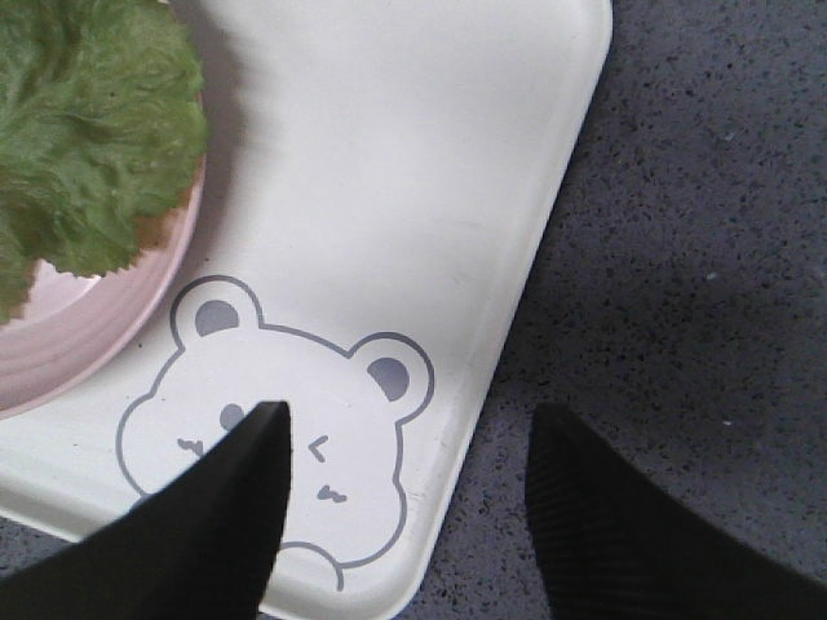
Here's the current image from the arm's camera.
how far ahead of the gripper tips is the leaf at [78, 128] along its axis ~13.4 cm
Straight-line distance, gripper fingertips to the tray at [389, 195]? ~14.1 cm
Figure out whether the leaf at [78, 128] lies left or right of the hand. left
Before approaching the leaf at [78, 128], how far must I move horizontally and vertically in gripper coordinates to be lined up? left by 11.8 cm and up by 4.3 cm
